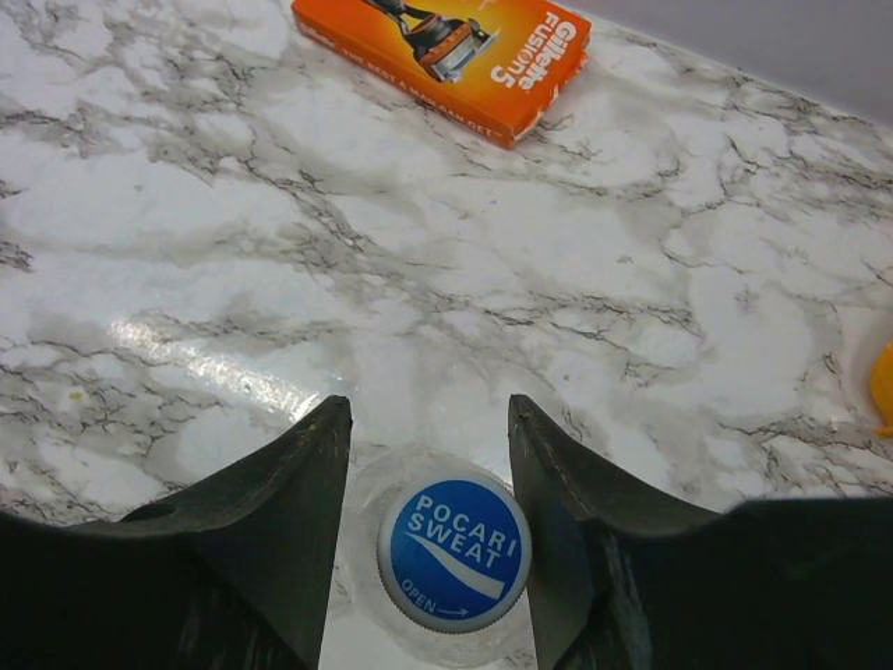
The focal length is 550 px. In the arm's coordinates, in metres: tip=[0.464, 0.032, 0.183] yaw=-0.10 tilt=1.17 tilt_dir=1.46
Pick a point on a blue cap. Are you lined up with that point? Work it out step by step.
Blue cap: at (454, 536)
Spot straight below the gripper: (433, 461)
Gap right in the picture ≈ 0.005 m
Gap up in the picture ≈ -0.031 m
Picture right, in the arm's axes = (cos(yaw), sin(yaw)) = (cos(-0.10), sin(-0.10)) = (0.995, -0.100)
Picture up, in the arm's axes = (-sin(yaw), cos(yaw)) = (0.100, 0.995)
Move = gap right · picture right + gap up · picture up = 0.005 · (0.995, -0.100) + (-0.031) · (0.100, 0.995) = (0.002, -0.031) m
New position = tip + move = (0.464, 0.032) + (0.002, -0.031) = (0.466, 0.001) m
Distance to move = √(0.002² + (-0.031)²) = 0.031 m
Lined up (within 0.02 m)? 0.031 ≥ 0.02, so no
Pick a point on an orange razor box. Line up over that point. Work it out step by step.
Orange razor box: at (489, 62)
Spot straight below the gripper: (433, 461)
Gap right in the picture ≈ 0.035 m
Gap up in the picture ≈ 0.250 m
Picture right, in the arm's axes = (cos(yaw), sin(yaw)) = (cos(-0.10), sin(-0.10)) = (0.995, -0.100)
Picture up, in the arm's axes = (-sin(yaw), cos(yaw)) = (0.100, 0.995)
Move = gap right · picture right + gap up · picture up = 0.035 · (0.995, -0.100) + 0.250 · (0.100, 0.995) = (0.060, 0.245) m
New position = tip + move = (0.464, 0.032) + (0.060, 0.245) = (0.524, 0.277) m
Distance to move = √(0.060² + 0.245²) = 0.252 m
Lined up before the move (within 0.02 m)? 0.252 ≥ 0.02, so no
